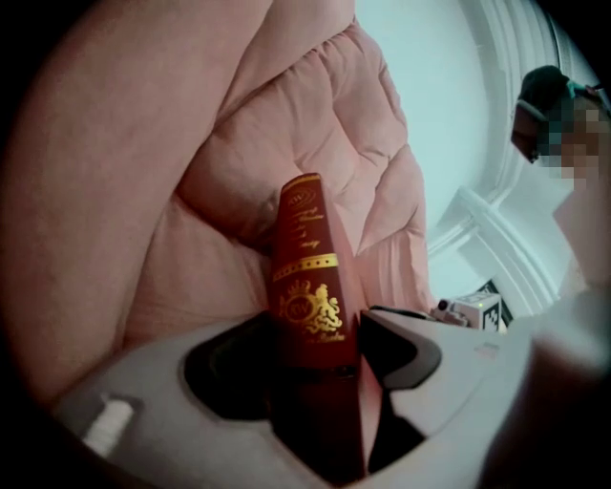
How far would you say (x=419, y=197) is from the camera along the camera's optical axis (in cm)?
35.0

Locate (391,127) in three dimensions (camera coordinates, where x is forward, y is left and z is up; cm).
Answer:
(26.4, -20.1, 28.6)

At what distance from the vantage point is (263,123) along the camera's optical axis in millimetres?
123

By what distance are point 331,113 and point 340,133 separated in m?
0.04

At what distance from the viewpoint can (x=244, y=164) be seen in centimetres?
11.8

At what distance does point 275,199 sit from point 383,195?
1.058 feet

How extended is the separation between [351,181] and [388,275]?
0.723ft

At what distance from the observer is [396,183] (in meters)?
0.35

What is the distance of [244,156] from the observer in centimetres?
11.7

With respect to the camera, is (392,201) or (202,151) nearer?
(202,151)

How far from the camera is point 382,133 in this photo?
26.5 cm

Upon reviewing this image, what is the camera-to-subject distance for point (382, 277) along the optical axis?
0.29 metres

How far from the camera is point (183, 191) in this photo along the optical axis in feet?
0.32

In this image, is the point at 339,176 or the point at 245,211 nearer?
the point at 245,211

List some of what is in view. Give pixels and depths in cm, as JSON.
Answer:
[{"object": "heaped pink quilt", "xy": [315, 123], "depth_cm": 18.1}]

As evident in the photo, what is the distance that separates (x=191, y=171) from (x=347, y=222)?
28.4 centimetres

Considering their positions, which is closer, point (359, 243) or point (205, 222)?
point (205, 222)

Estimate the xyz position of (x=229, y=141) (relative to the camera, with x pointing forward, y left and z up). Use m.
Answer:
(0.103, 0.071, 0.092)
